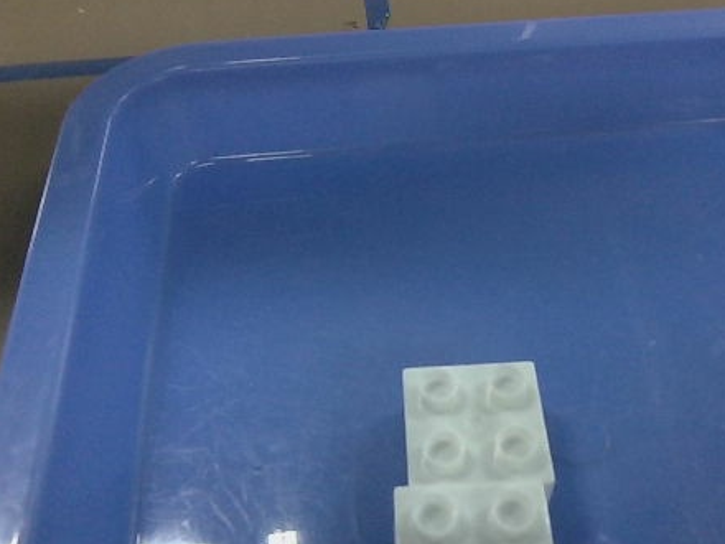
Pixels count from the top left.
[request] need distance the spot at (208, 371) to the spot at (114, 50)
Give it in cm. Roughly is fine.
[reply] About 16 cm.
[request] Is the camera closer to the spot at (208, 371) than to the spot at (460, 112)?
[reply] Yep.
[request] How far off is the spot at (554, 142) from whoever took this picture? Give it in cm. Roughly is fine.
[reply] About 26 cm.
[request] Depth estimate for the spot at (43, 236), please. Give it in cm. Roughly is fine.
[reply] About 21 cm.
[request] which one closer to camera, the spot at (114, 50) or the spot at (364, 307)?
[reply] The spot at (364, 307).
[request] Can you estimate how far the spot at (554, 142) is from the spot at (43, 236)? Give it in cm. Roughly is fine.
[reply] About 16 cm.
